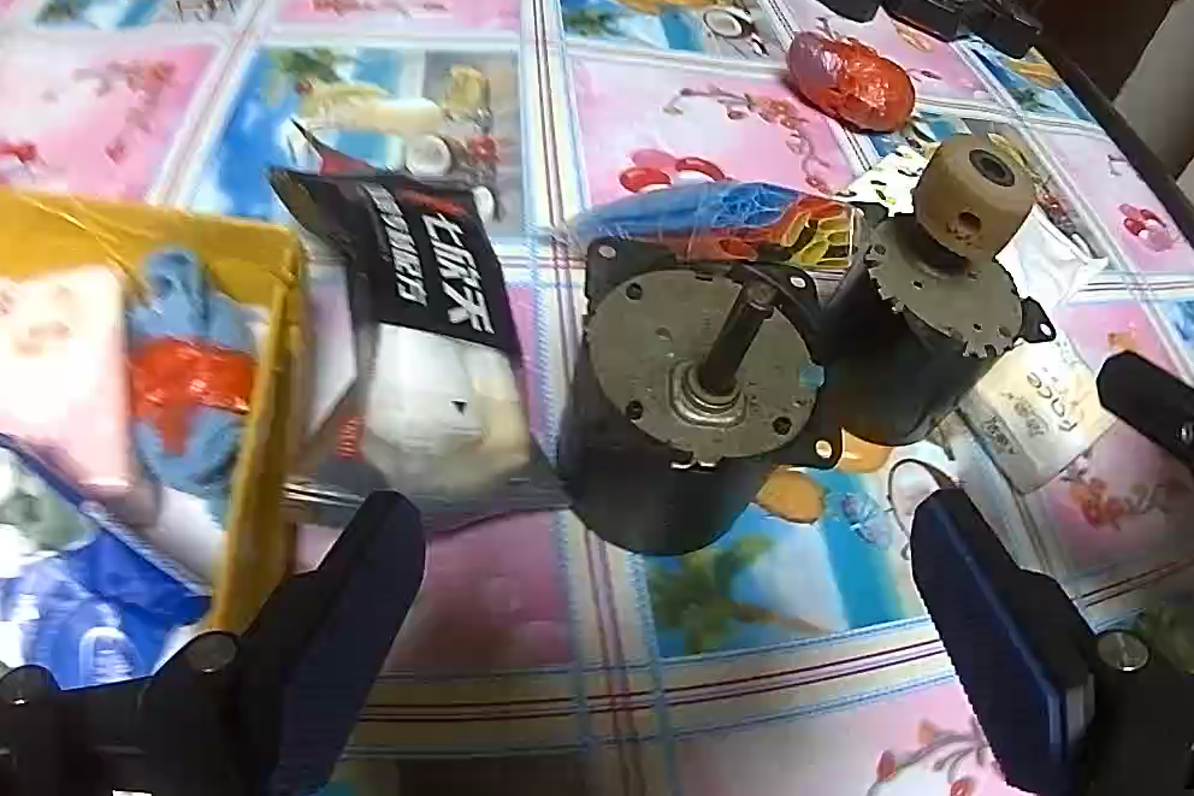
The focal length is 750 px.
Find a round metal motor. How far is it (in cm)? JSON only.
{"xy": [699, 376], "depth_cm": 16.1}
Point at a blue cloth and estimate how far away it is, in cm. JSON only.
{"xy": [177, 306], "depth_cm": 16.1}
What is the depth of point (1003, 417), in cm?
23.2
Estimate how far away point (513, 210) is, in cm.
26.0
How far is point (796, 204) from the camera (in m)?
0.19
